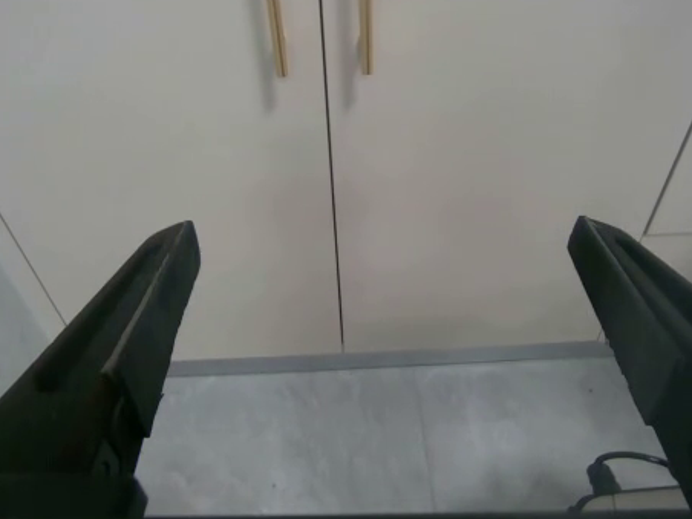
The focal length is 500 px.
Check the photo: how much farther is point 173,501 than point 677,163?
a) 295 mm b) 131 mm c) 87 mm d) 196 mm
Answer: b
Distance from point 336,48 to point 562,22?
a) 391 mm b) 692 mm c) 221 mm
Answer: c
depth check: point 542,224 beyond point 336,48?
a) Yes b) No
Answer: a
